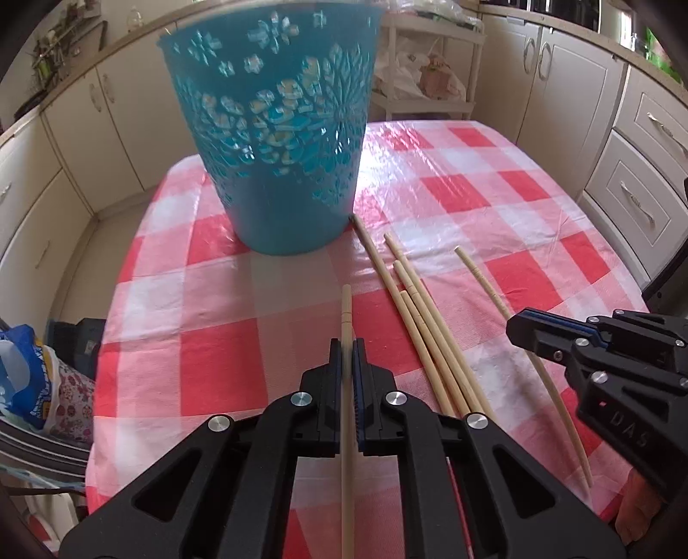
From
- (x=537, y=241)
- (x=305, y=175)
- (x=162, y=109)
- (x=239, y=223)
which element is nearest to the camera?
(x=305, y=175)

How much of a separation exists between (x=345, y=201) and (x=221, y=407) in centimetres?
15.0

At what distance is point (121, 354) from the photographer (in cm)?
13.3

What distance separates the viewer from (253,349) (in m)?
0.143

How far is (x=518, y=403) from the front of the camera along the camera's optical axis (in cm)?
11.7

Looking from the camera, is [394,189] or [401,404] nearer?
[401,404]

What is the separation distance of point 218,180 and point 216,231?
73 millimetres

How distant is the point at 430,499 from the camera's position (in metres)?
0.040

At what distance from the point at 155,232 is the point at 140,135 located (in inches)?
37.47

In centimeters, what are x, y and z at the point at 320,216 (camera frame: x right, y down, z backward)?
(-1.4, -4.0, -16.6)

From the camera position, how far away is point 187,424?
0.113 meters

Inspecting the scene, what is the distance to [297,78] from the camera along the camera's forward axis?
0.085m

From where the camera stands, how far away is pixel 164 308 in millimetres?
157

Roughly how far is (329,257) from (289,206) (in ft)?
0.165

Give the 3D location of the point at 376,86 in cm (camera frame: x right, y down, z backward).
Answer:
(10.9, -60.5, -66.5)

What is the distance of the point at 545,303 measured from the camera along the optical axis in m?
0.155

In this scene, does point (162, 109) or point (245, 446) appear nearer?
point (245, 446)

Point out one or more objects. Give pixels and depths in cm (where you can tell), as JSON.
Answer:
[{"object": "red-and-white checked table", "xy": [473, 193], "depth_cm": 22.8}, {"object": "blue bag", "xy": [26, 379]}, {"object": "tall teal cut-out bucket", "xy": [279, 173], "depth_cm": 12.6}]
